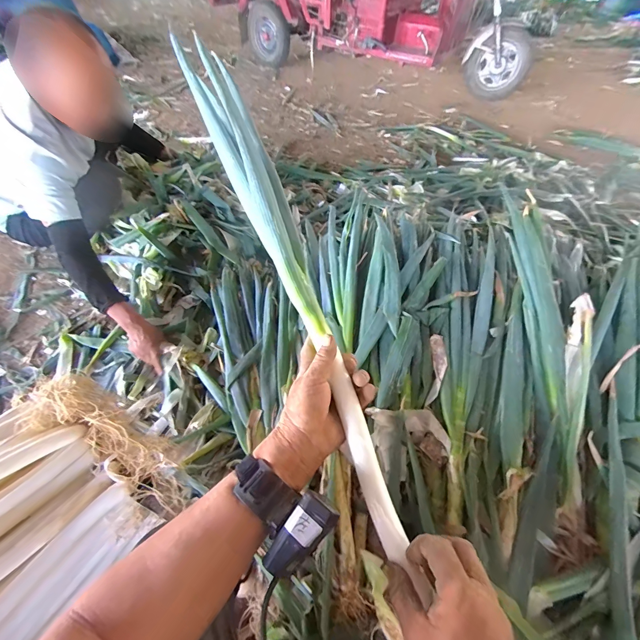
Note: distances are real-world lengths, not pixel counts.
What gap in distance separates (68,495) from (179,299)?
0.82 meters

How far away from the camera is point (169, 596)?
0.825 feet

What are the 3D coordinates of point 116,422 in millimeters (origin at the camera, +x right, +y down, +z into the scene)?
(-286, 145, 466)

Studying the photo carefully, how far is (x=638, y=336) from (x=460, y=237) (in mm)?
446

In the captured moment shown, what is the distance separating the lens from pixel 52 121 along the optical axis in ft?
2.55

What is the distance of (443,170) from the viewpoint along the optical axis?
1765mm

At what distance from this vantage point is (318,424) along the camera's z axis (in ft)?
1.04

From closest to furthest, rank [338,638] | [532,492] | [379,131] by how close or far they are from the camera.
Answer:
[338,638] → [532,492] → [379,131]

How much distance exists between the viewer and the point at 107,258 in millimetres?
1171

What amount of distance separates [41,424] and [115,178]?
3.196ft

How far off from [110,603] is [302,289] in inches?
12.31

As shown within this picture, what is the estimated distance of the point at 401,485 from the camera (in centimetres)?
65.4

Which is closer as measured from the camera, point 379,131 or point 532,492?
point 532,492

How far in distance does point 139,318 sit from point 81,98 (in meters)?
0.56

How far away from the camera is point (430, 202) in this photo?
1.52 m

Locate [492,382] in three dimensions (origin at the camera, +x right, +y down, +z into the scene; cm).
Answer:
(37.3, 13.4, 71.5)

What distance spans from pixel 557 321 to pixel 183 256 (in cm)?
115.2

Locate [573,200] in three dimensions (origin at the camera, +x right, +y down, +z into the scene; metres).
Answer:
(1.243, -0.587, 1.624)

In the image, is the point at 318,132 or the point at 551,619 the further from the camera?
the point at 318,132

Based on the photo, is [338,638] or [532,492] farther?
[532,492]

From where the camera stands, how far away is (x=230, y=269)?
3.718 feet

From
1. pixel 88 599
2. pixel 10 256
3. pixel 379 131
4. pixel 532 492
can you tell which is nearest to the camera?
pixel 88 599

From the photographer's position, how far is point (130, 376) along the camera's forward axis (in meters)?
0.92
